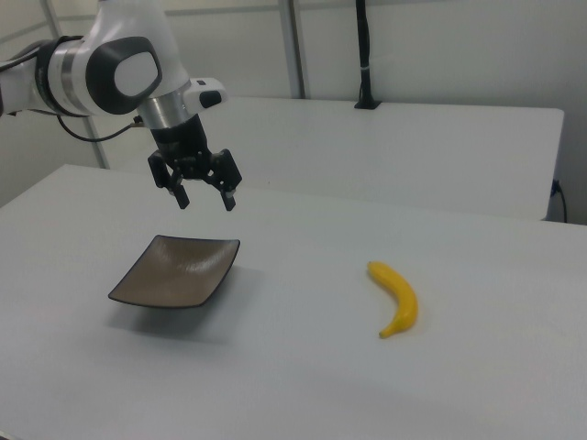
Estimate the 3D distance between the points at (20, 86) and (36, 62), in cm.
3.7
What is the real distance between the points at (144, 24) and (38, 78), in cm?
15.2
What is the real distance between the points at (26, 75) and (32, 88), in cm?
1.7
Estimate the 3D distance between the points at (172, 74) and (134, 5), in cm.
10.2
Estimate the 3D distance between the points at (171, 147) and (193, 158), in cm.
4.5
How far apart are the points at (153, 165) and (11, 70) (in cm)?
25.9
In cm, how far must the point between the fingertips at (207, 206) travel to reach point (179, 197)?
5.0
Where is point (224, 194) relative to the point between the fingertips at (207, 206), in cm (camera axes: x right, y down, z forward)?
3.3, -1.8, -4.7
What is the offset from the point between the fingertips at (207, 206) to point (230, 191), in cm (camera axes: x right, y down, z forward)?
4.3, -2.4, -4.4
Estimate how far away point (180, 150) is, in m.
0.826
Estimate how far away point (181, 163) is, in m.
0.873
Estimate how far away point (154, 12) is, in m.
0.729
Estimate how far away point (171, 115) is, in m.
0.789
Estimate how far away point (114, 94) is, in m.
0.682
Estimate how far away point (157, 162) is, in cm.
89.5
